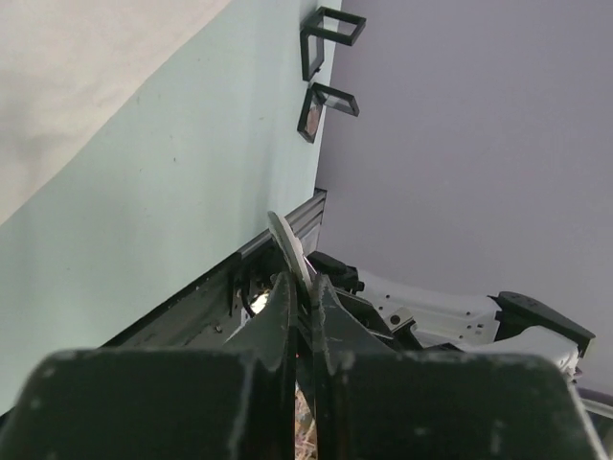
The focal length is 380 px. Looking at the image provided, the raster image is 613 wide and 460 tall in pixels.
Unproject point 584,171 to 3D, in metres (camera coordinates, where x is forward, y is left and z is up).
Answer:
(0.644, -0.479, 0.108)

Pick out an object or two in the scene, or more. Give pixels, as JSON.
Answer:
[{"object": "brooch", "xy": [284, 240]}]

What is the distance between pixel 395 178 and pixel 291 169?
0.259m

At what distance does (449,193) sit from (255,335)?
0.721 m

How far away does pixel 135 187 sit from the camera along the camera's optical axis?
0.283 m

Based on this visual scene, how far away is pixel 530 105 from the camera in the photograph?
63.9cm

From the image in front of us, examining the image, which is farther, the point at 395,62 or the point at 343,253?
the point at 343,253

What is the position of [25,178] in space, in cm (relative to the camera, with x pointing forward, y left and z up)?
(19.8, 15.2, 2.9)

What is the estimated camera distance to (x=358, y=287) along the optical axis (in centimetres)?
49.1

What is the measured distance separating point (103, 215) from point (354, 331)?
0.773 feet

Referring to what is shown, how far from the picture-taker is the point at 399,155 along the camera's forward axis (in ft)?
2.432

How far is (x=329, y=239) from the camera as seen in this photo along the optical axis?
2.807ft

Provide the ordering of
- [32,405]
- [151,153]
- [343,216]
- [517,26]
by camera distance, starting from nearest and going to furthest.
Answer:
[32,405], [151,153], [517,26], [343,216]

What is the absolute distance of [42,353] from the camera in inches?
9.51

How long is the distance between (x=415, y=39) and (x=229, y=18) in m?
0.440

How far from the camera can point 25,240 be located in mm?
211

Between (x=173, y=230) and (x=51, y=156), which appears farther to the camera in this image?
(x=173, y=230)

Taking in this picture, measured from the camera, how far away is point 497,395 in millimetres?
32
